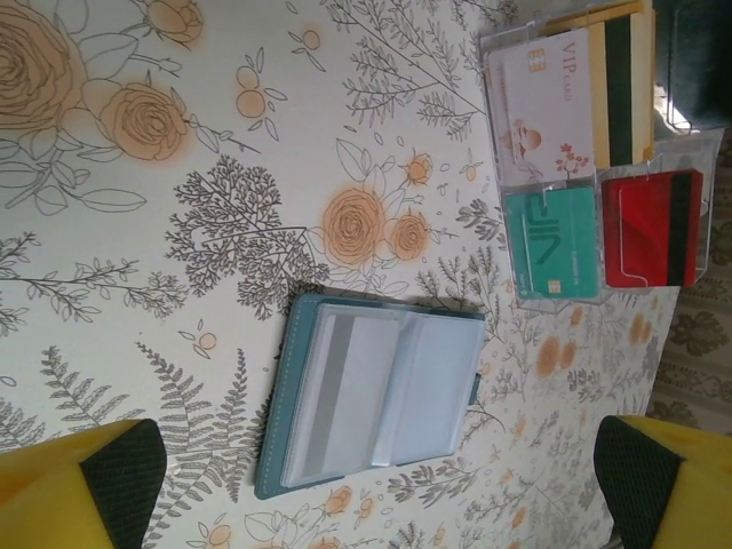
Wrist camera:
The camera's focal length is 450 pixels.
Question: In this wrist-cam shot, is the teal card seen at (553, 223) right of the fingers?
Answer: Yep.

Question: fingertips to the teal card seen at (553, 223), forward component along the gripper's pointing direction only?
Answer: 21.8 centimetres.

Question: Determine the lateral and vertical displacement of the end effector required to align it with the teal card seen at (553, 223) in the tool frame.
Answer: Right: 12.2 centimetres; down: 2.8 centimetres.

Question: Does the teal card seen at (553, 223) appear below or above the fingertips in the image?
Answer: Above.

